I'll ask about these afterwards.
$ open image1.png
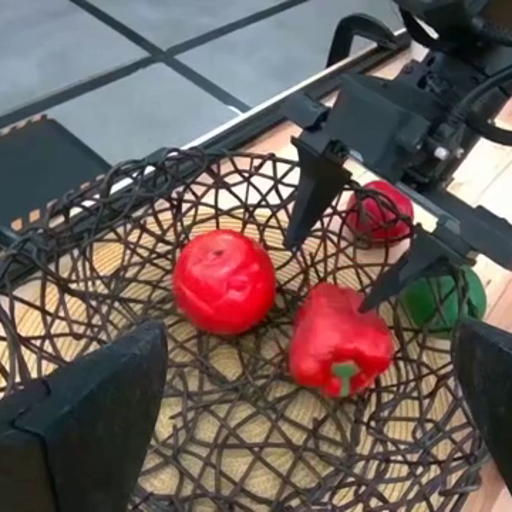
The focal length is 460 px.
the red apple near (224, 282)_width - 3.1 inches
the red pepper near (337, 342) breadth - 2.9 inches
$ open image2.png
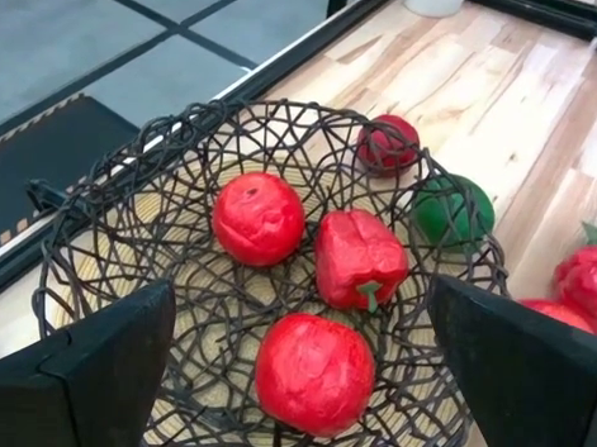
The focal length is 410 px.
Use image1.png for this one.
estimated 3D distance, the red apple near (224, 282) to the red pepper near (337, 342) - 3.6 inches
